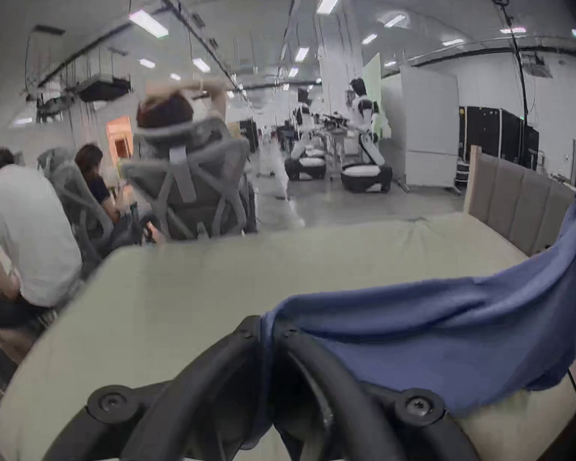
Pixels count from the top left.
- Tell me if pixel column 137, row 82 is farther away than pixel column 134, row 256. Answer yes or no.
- Yes.
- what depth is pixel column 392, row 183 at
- 3129 mm.
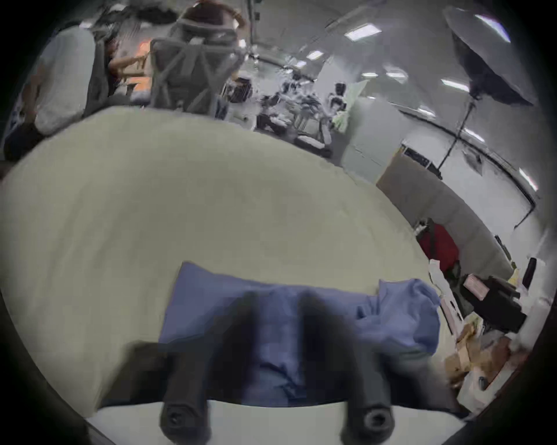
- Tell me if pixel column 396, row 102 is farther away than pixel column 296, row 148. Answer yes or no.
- Yes.
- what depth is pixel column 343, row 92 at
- 2104 mm.
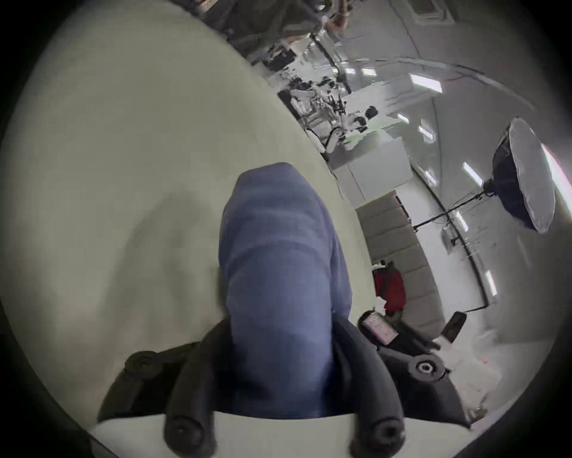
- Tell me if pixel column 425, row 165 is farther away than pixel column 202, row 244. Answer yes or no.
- Yes.
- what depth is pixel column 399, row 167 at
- 2701 mm.
